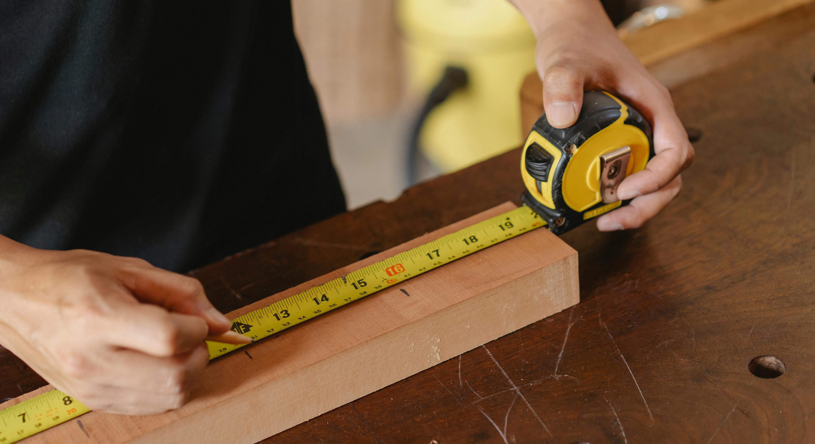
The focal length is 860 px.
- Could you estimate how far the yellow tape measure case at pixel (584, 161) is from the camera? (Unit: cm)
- 47.8 cm
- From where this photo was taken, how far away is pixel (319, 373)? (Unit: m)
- 0.434 m
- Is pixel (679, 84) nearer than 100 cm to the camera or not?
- Yes
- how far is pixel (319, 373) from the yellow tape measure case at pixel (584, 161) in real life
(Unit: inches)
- 7.3 in
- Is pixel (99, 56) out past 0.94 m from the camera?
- No
